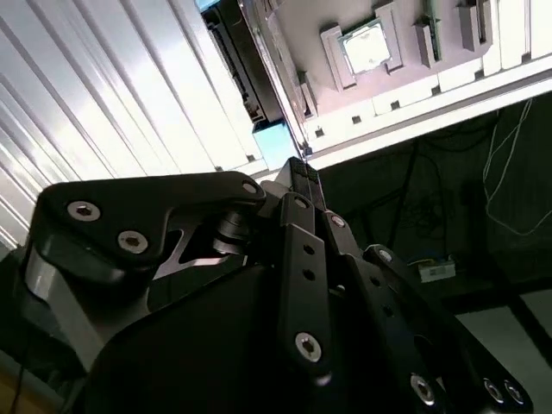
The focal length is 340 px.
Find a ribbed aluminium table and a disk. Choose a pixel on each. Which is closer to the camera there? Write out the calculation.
Ribbed aluminium table: at (130, 86), depth ~ 34.2 cm
Disk: at (274, 142), depth ~ 19.8 cm
Depths: 19.8 < 34.2
Closer to the camera: disk
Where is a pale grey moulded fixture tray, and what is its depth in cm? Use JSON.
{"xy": [302, 21], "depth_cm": 29.5}
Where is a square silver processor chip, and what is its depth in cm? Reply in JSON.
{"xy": [366, 47], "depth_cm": 29.4}
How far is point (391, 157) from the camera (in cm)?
125.9
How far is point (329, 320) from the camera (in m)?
0.075
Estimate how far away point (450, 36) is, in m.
0.293
